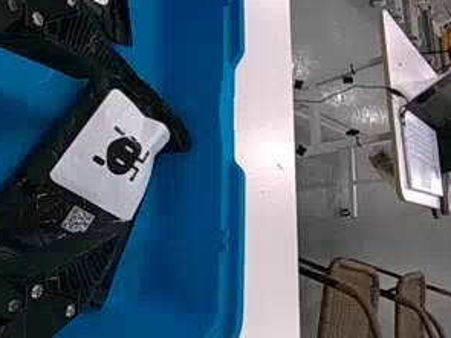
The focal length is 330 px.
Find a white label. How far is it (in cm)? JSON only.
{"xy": [101, 170], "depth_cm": 20.1}
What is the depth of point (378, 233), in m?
2.57
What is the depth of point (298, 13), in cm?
208.9
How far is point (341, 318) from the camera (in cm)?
113.5
